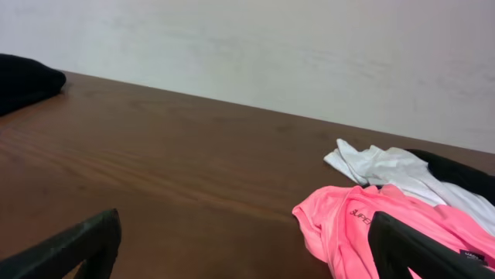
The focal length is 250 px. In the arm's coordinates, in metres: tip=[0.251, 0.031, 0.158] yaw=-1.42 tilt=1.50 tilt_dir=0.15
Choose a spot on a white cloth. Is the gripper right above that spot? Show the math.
White cloth: pixel (375, 167)
Going straight down, the gripper lands: below the picture
Error right in the picture ≈ 0.228 m
Error up in the picture ≈ 0.279 m
Picture right, in the arm's axes = (cos(yaw), sin(yaw)) = (cos(-1.42), sin(-1.42)) = (0.150, -0.989)
Picture up, in the arm's axes = (-sin(yaw), cos(yaw)) = (0.989, 0.150)
Move = error right * picture right + error up * picture up = 0.228 * (0.150, -0.989) + 0.279 * (0.989, 0.150) = (0.310, -0.184) m
Target = tip + move = (0.251, 0.031) + (0.310, -0.184) = (0.561, -0.153) m
Length of the move = sqrt(0.310^2 + (-0.184)^2) = 0.360 m
Lined up (within 0.02 m)? 0.360 >= 0.02, so no
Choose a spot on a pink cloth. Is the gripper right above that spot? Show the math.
Pink cloth: pixel (334, 214)
Going straight down, the gripper lands: below the picture
Error right in the picture ≈ 0.114 m
Error up in the picture ≈ 0.147 m
Picture right, in the arm's axes = (cos(yaw), sin(yaw)) = (cos(-1.42), sin(-1.42)) = (0.150, -0.989)
Picture up, in the arm's axes = (-sin(yaw), cos(yaw)) = (0.989, 0.150)
Move = error right * picture right + error up * picture up = 0.114 * (0.150, -0.989) + 0.147 * (0.989, 0.150) = (0.162, -0.091) m
Target = tip + move = (0.251, 0.031) + (0.162, -0.091) = (0.413, -0.060) m
Length of the move = sqrt(0.162^2 + (-0.091)^2) = 0.186 m
Lined up (within 0.02 m)? 0.186 >= 0.02, so no
